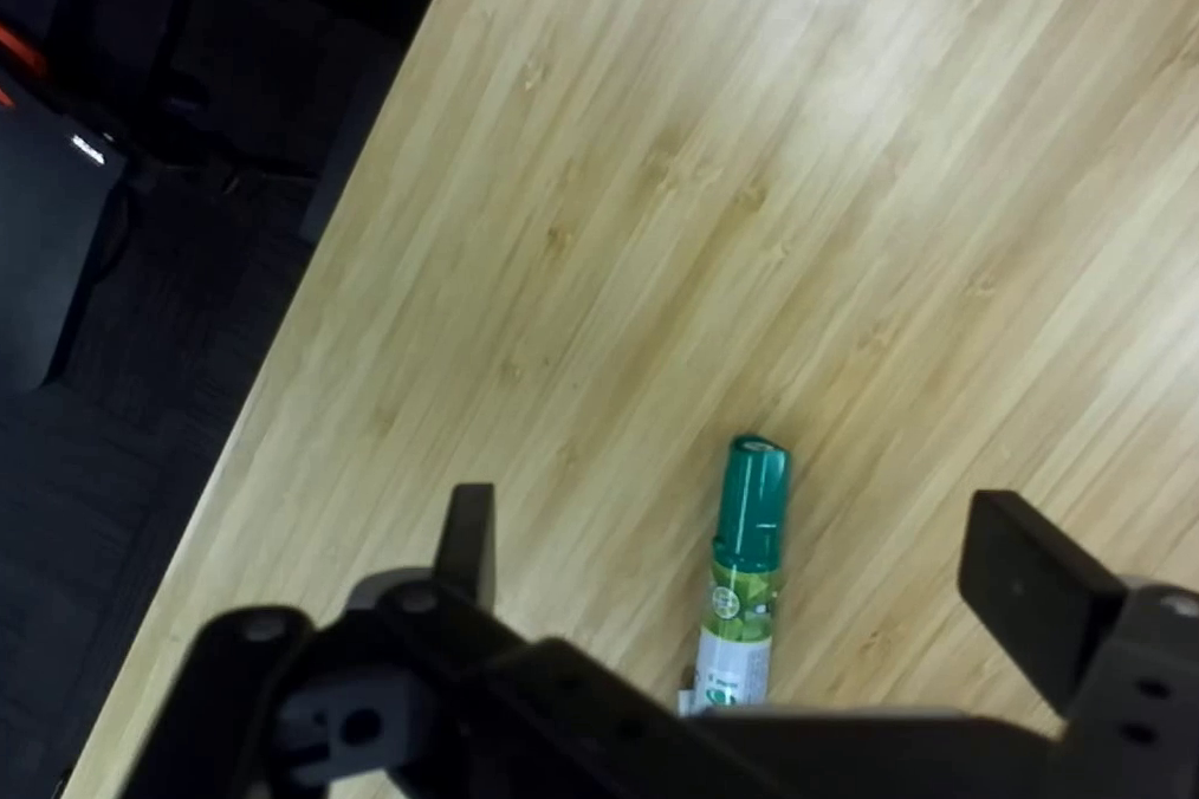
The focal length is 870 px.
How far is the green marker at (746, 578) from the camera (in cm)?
24.0
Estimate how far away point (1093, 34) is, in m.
0.217
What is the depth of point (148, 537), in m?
1.278
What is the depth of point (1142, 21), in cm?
21.5
